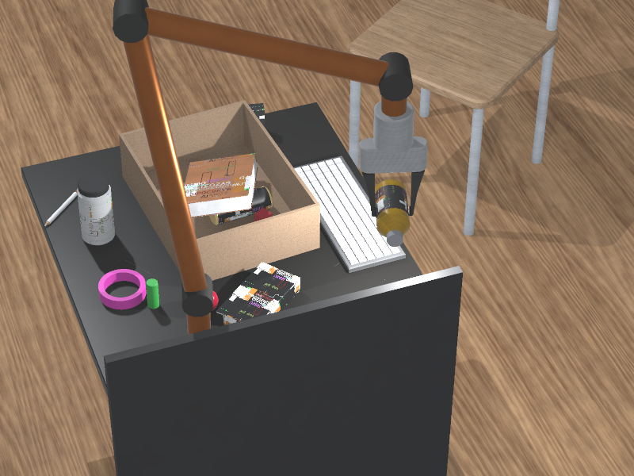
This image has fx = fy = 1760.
Q: Work out how far the jar at <96, 209> is from the camera's viewpoint. Use centimetres. Roughly is fine. Just the number.
A: 369
Q: Give me the direct distance from the surface at <171, 220> to the bottle at <391, 211>. Use centimetres. Roughly is fine. Just the number.
A: 40
Q: What's the 3D distance the keyboard at <347, 215> to the jar at <96, 209>, in centimetres? Roughly is fine. Just the number.
A: 54
Q: what depth is the bottle at <391, 211> at
Use centimetres. Roughly is fine. Just the number.
A: 324
Q: The keyboard at <347, 215> — depth, in centimetres? Roughly is fine. Just the number.
A: 382
